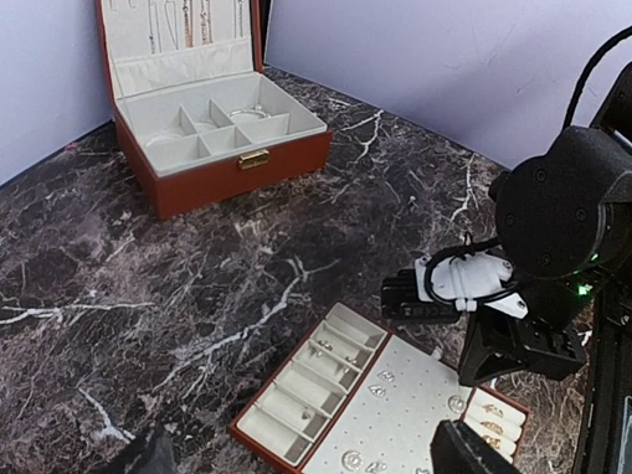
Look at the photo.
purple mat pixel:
no purple mat in this image
spatial distance pixel (535,68) to the tray at pixel (404,389):
0.557 m
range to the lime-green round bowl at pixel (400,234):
lime-green round bowl not visible
camera proximity pixel (216,252) vs pixel (241,125):
pixel (216,252)
